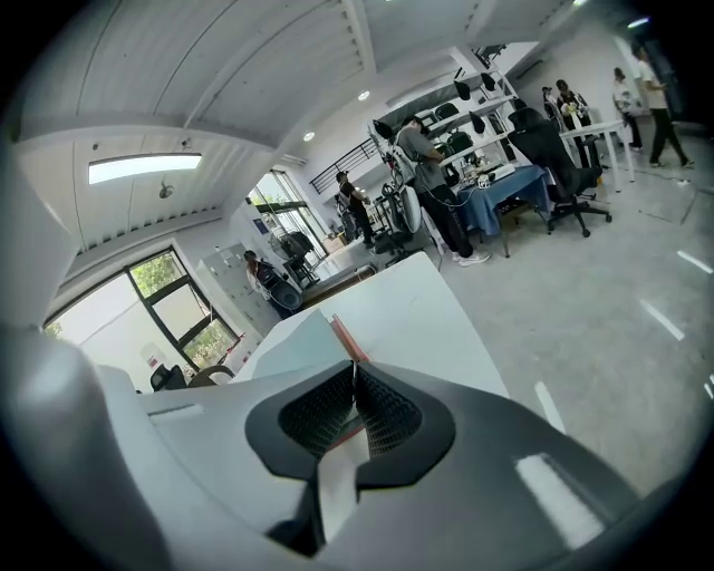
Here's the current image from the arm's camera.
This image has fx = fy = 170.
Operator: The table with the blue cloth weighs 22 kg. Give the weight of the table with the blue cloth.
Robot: 22 kg
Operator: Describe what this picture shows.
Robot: A fisheye view from behind a dark gripper shows a white table in a bright, open workspace with several people, desks, shelves and large windows.
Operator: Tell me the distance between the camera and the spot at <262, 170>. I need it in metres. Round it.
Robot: About 2.5 m.
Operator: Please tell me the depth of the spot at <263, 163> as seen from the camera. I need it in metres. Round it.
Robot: About 2.4 m.
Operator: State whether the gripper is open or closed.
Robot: Closed, or nearly so
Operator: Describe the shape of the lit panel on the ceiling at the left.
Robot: The lit ceiling panel is a long, narrow rectangle.
